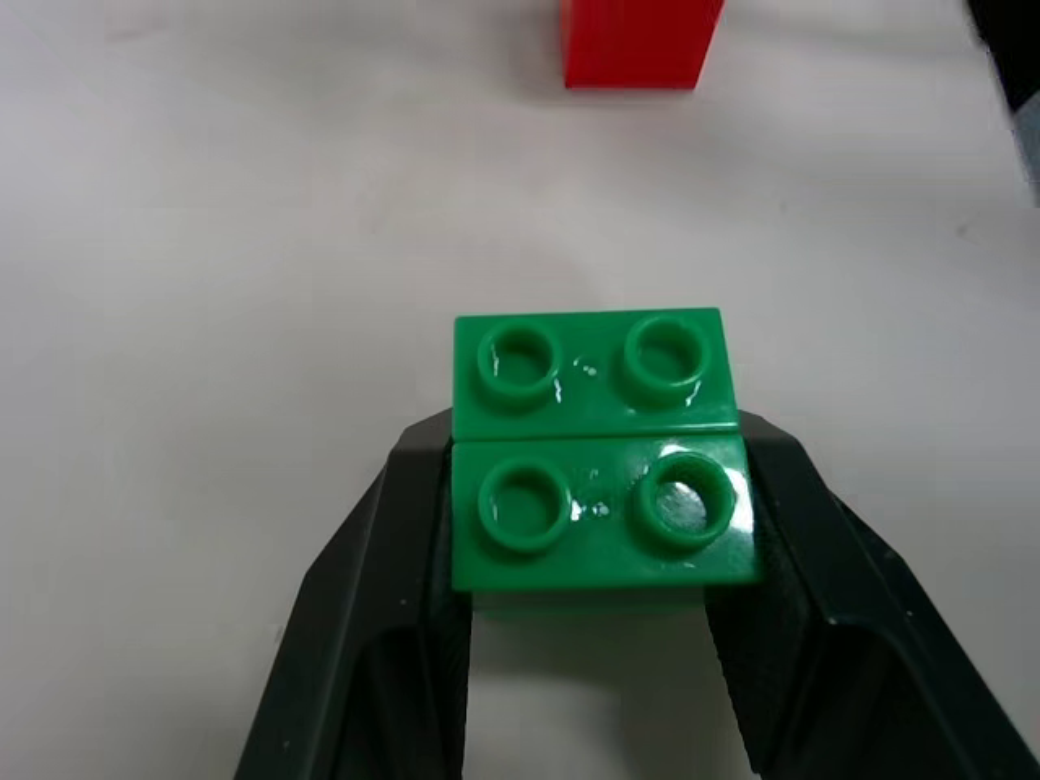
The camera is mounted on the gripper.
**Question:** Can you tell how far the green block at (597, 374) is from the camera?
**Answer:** 3.1 in

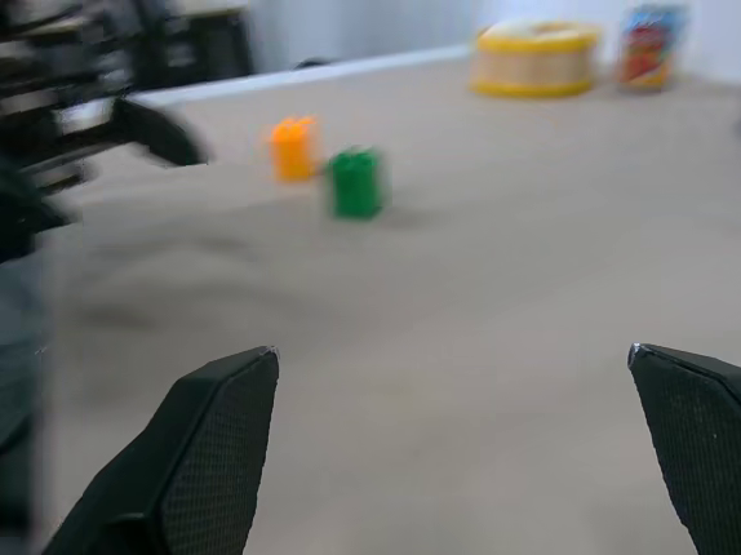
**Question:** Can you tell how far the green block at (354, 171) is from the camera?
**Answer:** 13.0 in

